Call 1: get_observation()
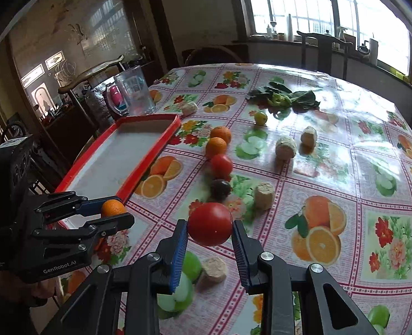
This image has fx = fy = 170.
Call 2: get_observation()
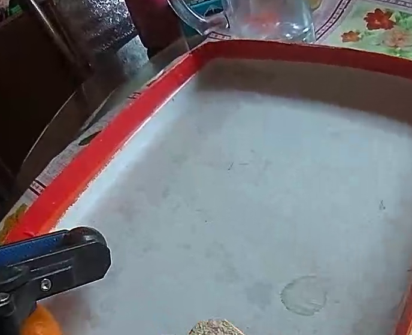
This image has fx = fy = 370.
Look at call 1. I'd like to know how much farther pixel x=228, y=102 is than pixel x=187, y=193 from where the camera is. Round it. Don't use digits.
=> six inches
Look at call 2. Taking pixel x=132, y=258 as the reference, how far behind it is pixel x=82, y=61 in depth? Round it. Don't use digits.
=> nineteen inches
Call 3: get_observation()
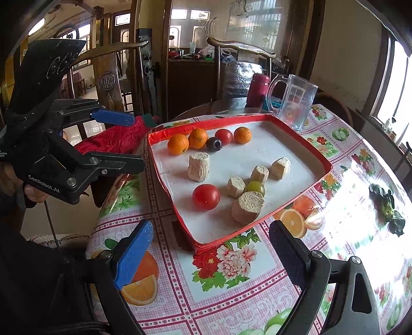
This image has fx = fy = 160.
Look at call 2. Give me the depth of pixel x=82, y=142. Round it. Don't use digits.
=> ten inches
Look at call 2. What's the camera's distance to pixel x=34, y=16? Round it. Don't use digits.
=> twenty-three inches
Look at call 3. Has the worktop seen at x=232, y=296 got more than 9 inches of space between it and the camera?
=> no
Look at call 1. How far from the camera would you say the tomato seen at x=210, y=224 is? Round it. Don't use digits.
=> four inches
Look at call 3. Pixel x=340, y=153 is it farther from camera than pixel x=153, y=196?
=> yes
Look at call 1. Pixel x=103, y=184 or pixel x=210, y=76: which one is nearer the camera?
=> pixel x=103, y=184
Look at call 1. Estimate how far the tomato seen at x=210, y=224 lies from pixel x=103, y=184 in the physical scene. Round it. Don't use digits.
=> ten inches
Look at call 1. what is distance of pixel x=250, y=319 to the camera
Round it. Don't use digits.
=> four inches
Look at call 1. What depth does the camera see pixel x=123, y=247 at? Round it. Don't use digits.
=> seven inches
